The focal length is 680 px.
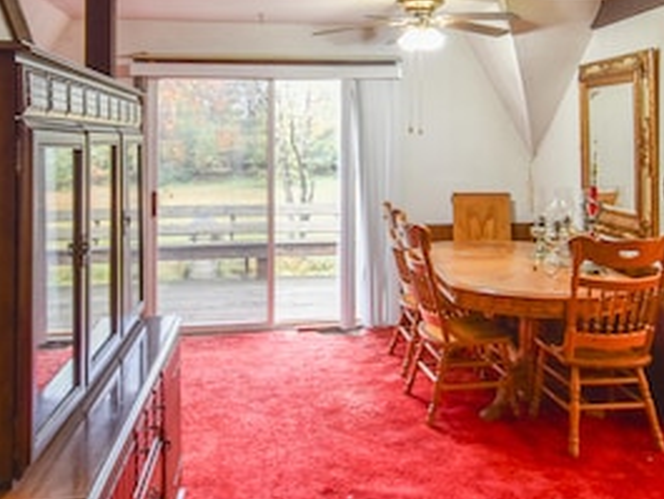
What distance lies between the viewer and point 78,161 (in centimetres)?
167

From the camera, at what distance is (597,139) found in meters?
4.07

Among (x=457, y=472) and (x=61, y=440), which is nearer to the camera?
(x=61, y=440)

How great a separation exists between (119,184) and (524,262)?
250 centimetres

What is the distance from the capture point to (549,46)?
4.16 meters

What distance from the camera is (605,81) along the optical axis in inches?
153

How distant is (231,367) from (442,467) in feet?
5.80

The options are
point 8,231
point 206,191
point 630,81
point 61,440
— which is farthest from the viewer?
point 206,191

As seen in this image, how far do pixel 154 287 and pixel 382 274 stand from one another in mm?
1655

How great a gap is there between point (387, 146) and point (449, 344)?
1.97 metres

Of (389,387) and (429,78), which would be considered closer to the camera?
(389,387)

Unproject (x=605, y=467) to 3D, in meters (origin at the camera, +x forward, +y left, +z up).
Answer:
(3.01, -1.18, -0.92)

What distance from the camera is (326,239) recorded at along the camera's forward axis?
5511mm

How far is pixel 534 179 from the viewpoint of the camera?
509cm

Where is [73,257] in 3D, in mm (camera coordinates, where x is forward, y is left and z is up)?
(1665, 619, -10)

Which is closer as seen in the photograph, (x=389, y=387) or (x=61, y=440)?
(x=61, y=440)

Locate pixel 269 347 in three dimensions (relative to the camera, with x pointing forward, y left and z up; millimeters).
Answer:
(4809, 425, -651)

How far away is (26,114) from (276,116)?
382cm

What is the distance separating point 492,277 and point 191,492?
1.70m

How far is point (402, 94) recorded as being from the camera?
16.4 ft

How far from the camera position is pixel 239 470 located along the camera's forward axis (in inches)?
120

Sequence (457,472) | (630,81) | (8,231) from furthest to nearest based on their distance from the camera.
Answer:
(630,81)
(457,472)
(8,231)

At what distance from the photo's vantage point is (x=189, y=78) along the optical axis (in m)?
4.74
